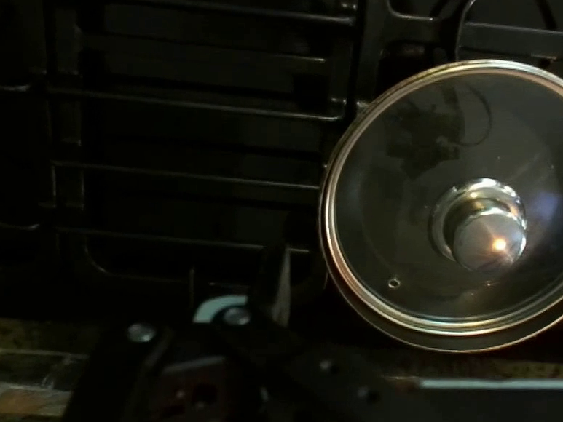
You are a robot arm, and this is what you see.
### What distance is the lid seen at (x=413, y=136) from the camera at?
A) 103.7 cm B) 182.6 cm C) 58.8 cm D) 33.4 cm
D

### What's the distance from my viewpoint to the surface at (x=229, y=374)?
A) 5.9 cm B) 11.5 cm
B

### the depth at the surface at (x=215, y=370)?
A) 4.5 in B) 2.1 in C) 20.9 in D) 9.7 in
A

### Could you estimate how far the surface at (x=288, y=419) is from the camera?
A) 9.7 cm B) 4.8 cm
A

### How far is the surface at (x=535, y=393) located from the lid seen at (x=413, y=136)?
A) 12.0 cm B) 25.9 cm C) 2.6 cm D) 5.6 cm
B

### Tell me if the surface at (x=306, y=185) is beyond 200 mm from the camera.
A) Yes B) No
A

